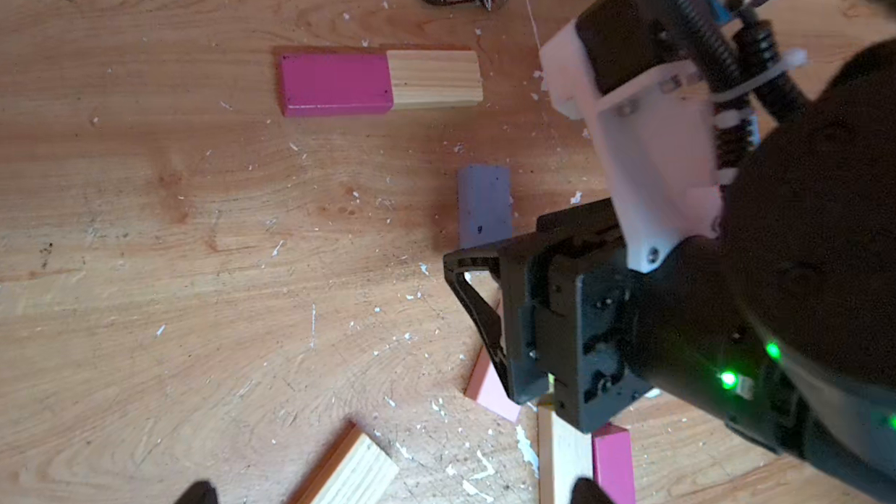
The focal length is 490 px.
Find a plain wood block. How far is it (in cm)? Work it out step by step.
Location: (565, 447)
Edge pixels: (540, 464), (592, 462)
Apparent span = sqrt((592 - 540)^2 + (464 - 462)^2) = 52 px
Actual span ≈ 3.3 cm
Depth = focal length * actual span / apparent span = 490 * 3.3 / 52 = 31.1 cm
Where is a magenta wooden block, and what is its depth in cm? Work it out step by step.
Location: (334, 85)
Edge pixels: (282, 84), (390, 84)
Apparent span = 390 - 282 = 108 px
Actual span ≈ 5.9 cm
Depth = focal length * actual span / apparent span = 490 * 5.9 / 108 = 26.8 cm
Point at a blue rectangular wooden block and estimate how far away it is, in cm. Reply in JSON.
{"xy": [483, 181], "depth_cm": 29.5}
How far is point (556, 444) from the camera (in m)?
0.289
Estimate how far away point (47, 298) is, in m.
0.217
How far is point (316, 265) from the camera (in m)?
0.261
